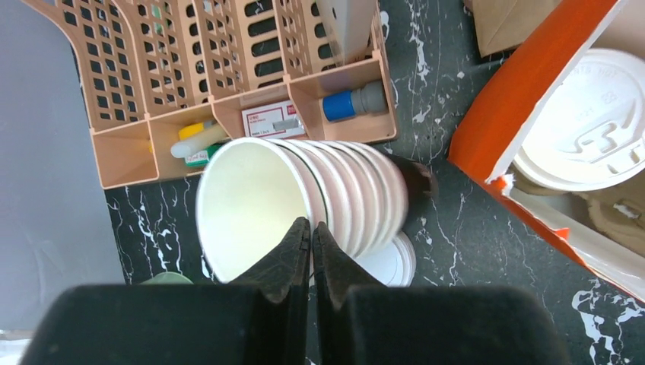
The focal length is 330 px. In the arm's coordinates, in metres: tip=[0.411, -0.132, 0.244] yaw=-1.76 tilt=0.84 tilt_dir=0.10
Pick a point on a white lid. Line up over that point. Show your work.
White lid: pixel (589, 122)
Where the gripper would land: (374, 186)
Offset right in the picture ≈ 0.147 m
Offset up in the picture ≈ 0.054 m
Picture right, in the arm's axes = (cos(yaw), sin(yaw)) = (cos(-1.76), sin(-1.76)) = (-0.188, -0.982)
Picture up, in the arm's axes = (-sin(yaw), cos(yaw)) = (0.982, -0.188)
Move = offset right · picture right + offset up · picture up = 0.147 · (-0.188, -0.982) + 0.054 · (0.982, -0.188) = (0.025, -0.155) m
Target = tip + move = (0.411, -0.132) + (0.025, -0.155) = (0.436, -0.287) m
Length of the move = √(0.025² + (-0.155)²) = 0.157 m
Lined up already (within 0.02 m)? 0.157 ≥ 0.02, so no
